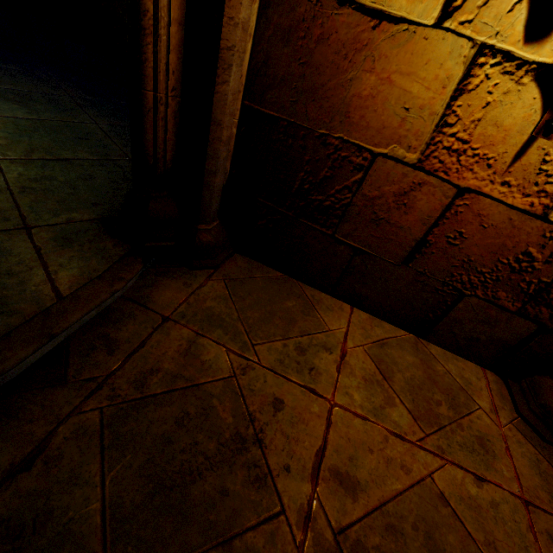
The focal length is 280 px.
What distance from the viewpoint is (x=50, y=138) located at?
299 cm

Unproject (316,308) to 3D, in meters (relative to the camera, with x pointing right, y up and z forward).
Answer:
(0.32, -0.25, 2.23)

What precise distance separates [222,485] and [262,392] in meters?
0.47

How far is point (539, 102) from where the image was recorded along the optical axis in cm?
136

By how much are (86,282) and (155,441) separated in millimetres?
1062

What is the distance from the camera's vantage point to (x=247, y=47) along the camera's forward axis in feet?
5.41

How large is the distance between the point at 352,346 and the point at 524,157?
4.87 ft

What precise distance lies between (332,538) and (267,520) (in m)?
0.29

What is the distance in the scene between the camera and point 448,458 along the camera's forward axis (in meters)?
1.58

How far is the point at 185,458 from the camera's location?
48.5 inches

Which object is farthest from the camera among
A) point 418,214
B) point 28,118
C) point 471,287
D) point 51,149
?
point 28,118

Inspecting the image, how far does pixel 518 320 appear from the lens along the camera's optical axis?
1.95 metres

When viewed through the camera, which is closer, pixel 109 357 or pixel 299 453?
pixel 299 453

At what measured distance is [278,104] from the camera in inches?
69.1

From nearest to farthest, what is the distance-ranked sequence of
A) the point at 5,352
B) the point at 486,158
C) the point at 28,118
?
the point at 5,352, the point at 486,158, the point at 28,118

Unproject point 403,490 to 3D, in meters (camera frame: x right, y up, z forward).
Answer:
(0.63, -1.07, 1.38)

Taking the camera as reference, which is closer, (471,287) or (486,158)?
(486,158)

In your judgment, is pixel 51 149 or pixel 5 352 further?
pixel 51 149

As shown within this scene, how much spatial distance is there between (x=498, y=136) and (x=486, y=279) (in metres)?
0.90

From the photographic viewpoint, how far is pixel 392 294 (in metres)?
2.18

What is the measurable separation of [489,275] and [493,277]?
33 mm

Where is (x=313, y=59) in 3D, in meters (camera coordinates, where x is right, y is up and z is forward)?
(0.21, 1.24, 1.57)

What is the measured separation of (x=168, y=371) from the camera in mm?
1505
